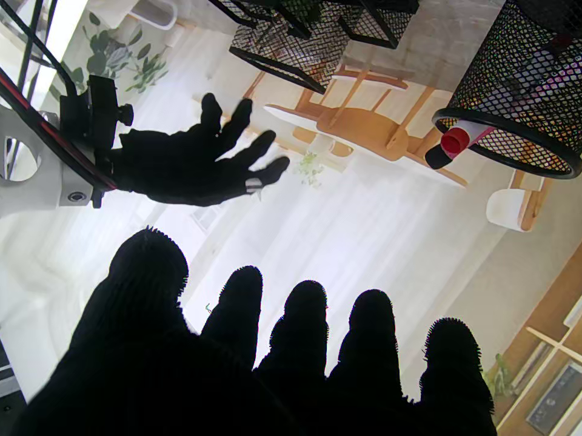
Checking: how far is point (579,384) from my camera right now? Answer: That's 30.7 centimetres.
Of the two, point (518,129) and point (42,168), which is closest to the camera? Answer: Point (518,129) is closer to the camera.
From the camera's point of view, is point (475,286) or point (46,221) farther away? Answer: Point (46,221) is farther.
Find the distance between point (205,164) and the camera. Answer: The camera is 33.3 centimetres from point (205,164).
I want to know how far point (417,129) is from the camera. Answer: It's 46.8 centimetres away.
Let me check the distance from point (46,221) to point (205,164). Answer: Just about 97.2 centimetres.
